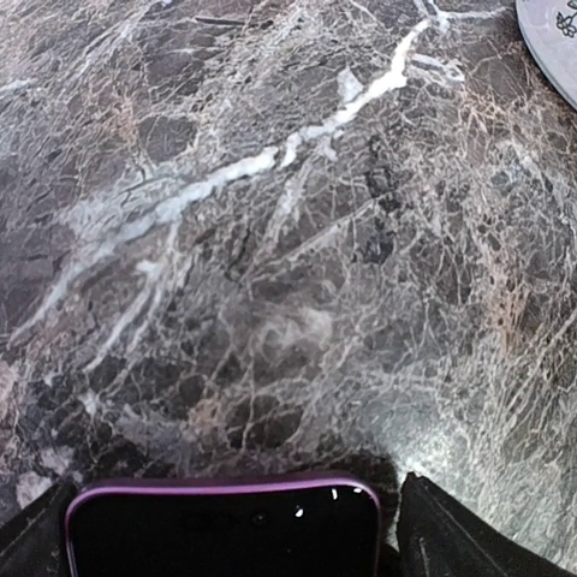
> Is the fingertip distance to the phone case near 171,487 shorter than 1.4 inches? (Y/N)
Y.
